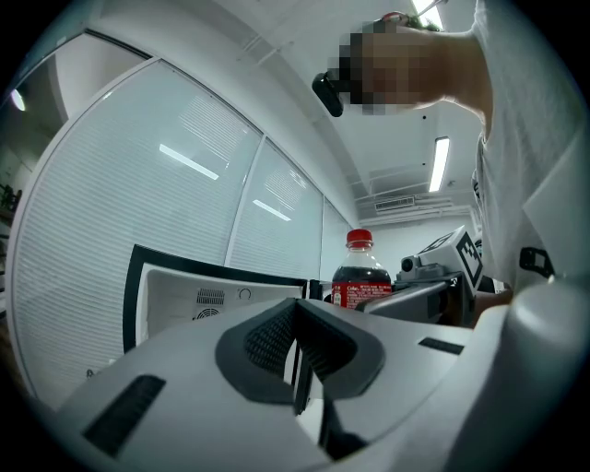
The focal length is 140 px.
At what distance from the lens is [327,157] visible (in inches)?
78.21

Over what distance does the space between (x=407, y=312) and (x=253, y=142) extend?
1.241m

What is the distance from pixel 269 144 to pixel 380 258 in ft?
9.728

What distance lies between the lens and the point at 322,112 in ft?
5.160

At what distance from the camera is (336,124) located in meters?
1.648

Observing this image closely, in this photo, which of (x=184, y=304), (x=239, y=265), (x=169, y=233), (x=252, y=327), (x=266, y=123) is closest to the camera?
(x=252, y=327)

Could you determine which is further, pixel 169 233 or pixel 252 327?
pixel 169 233

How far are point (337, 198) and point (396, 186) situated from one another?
5.054ft

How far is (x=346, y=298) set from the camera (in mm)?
120

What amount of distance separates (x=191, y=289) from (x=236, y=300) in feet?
0.516

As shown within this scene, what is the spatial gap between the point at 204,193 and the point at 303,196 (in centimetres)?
94.8

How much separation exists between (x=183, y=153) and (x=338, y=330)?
94.5 centimetres

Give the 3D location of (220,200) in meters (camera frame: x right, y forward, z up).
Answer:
(-0.439, 0.737, 0.203)

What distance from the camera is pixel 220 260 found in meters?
0.705

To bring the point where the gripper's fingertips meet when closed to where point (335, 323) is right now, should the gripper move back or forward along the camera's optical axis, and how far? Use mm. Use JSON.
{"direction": "back", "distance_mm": 41}

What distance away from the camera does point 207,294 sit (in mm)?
372

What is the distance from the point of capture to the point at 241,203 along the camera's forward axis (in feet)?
2.731

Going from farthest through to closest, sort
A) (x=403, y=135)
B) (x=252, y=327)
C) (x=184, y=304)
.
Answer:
(x=403, y=135), (x=184, y=304), (x=252, y=327)

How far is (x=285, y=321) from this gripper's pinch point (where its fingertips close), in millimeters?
28

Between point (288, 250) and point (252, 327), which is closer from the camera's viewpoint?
point (252, 327)

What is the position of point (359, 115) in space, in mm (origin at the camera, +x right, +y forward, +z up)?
(855, 1459, 1641)

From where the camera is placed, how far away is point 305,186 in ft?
4.723

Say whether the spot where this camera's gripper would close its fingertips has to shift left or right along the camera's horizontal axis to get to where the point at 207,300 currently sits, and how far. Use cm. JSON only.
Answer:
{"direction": "left", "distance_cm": 28.3}

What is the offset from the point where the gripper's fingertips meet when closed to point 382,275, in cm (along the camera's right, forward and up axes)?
(7.4, 0.9, 1.5)

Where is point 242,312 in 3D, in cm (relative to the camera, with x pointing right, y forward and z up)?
(-3.4, 7.8, -4.9)

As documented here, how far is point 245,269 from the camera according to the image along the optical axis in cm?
81.9

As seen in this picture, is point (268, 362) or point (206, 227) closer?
point (268, 362)
